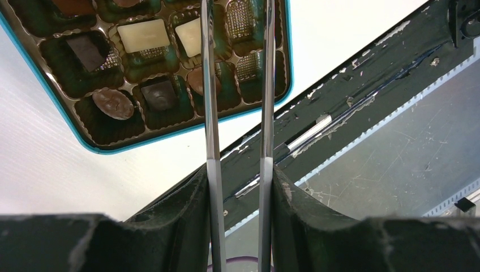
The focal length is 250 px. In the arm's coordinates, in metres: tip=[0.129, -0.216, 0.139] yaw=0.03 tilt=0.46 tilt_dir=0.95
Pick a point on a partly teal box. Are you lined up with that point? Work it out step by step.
Partly teal box: at (37, 25)
Where the gripper would land: (214, 113)
Gap right in the picture ~ -0.110 m
Gap up in the picture ~ 0.075 m
Picture right, in the arm's axes = (cos(yaw), sin(yaw)) = (cos(0.03), sin(0.03)) = (1.000, 0.030)
Picture up, in the arm's axes = (-sin(yaw), cos(yaw)) = (-0.030, 1.000)
Move = gap right * picture right + gap up * picture up = -0.110 * (1.000, 0.030) + 0.075 * (-0.030, 1.000) = (-0.112, 0.072) m
New position = tip + move = (0.129, -0.216) + (-0.112, 0.072) = (0.017, -0.144) m
Distance to move = sqrt((-0.112)**2 + 0.072**2) = 0.133 m
Lined up (within 0.02 m)? 0.133 >= 0.02, so no
